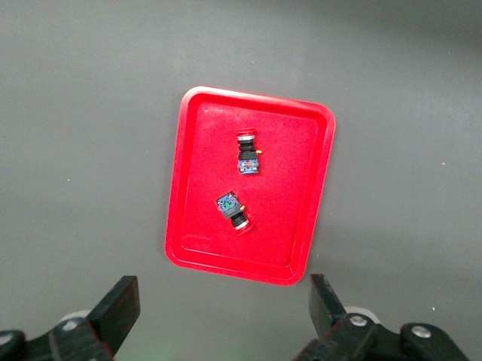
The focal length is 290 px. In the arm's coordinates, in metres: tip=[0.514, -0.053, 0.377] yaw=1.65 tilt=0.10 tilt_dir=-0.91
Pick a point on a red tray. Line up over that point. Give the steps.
Red tray: pixel (204, 150)
Going straight down, the gripper lands at: (254, 188)
Offset right in the image ≈ -0.091 m
Offset up in the image ≈ 0.070 m
Image right, in the arm's axes = (cos(yaw), sin(yaw)) = (cos(1.65), sin(1.65)) = (-0.079, 0.997)
Image up, in the arm's axes = (-sin(yaw), cos(yaw)) = (-0.997, -0.079)
Move = offset right × image right + offset up × image up = -0.091 × (-0.079, 0.997) + 0.070 × (-0.997, -0.079) = (-0.063, -0.096) m
Goal = tip + move = (0.514, -0.053) + (-0.063, -0.096) = (0.451, -0.149) m
Length of the move = √((-0.063)² + (-0.096)²) = 0.115 m
Lined up before the move (within 0.02 m)? 0.115 ≥ 0.02, so no
